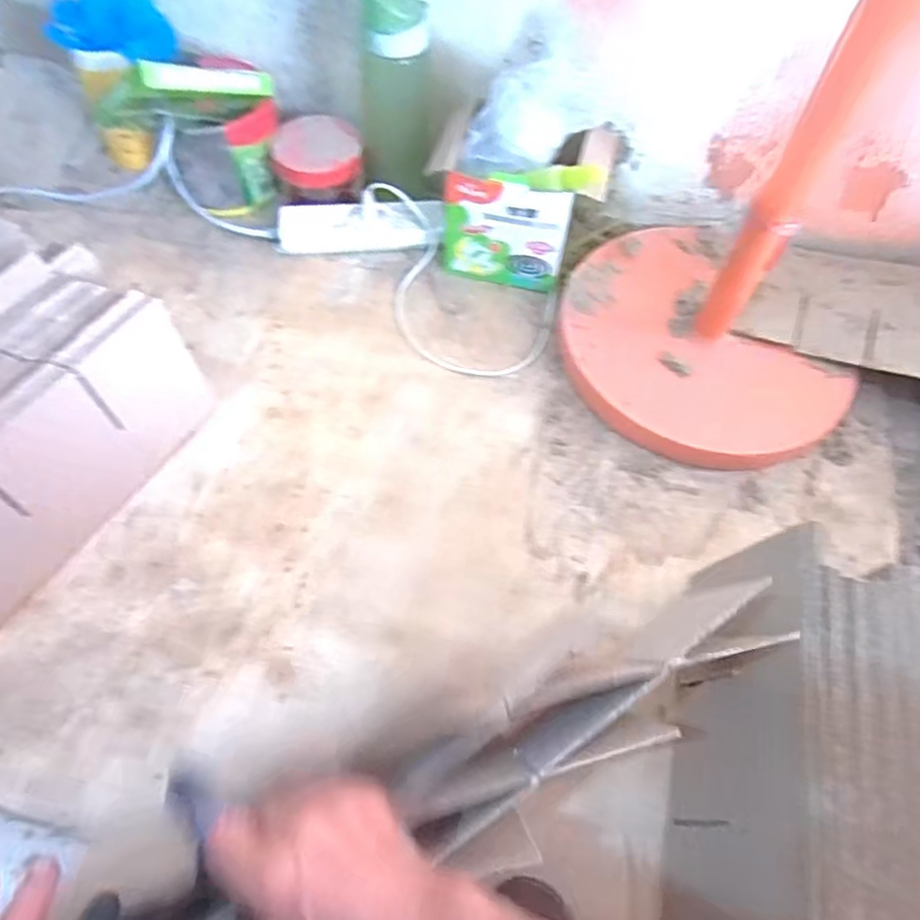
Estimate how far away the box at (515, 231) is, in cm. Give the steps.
Edges: (443, 218), (565, 245)
True span ≈ 13.2 cm
Span in the image = √((565 - 443)² + (245 - 218)²) = 125 px
Focal length ≈ 660 px
Depth = focal length · true span / span in the image = 660 · 13.2 / 125 = 69.7 cm
